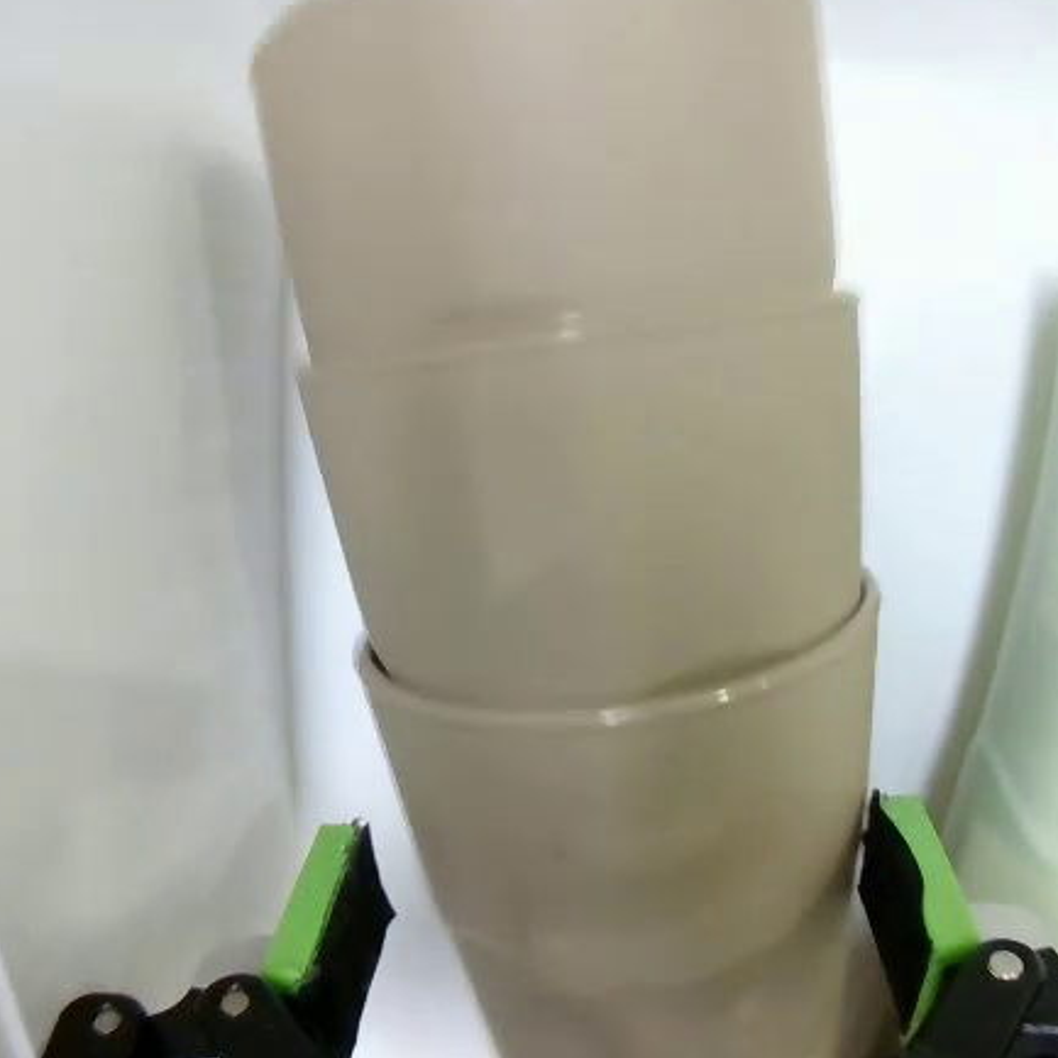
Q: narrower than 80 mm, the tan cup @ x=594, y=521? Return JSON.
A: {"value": true}
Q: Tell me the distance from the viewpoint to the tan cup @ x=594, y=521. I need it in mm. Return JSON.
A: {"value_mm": 96}
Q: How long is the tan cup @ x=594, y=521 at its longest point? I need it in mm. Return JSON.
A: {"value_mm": 67}
